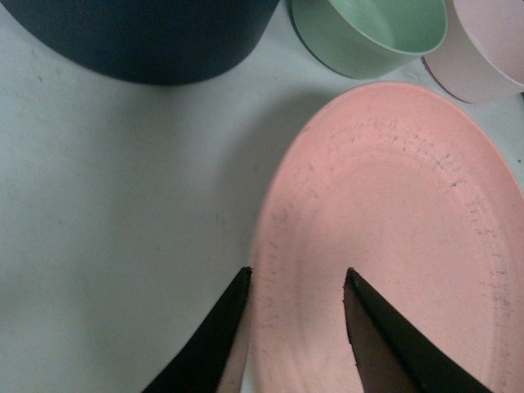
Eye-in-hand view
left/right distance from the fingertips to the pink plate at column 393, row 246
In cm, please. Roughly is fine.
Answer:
Right by 7 centimetres.
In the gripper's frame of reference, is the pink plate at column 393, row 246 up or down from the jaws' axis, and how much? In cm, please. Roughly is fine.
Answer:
Down by 5 centimetres.
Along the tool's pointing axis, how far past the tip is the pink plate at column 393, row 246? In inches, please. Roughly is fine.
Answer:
~3 inches.
